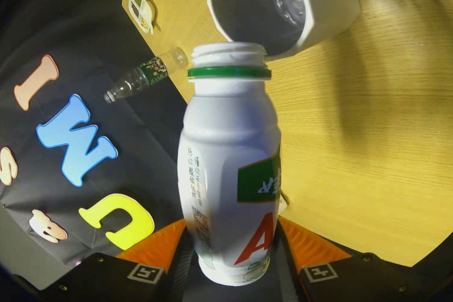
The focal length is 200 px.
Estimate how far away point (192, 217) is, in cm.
10.3
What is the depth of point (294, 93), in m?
0.296
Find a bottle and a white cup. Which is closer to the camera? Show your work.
Bottle: at (229, 166), depth ≈ 8.3 cm
White cup: at (275, 8), depth ≈ 15.2 cm
Comparison: 8.3 < 15.2
Closer to the camera: bottle
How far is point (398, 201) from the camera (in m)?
0.260
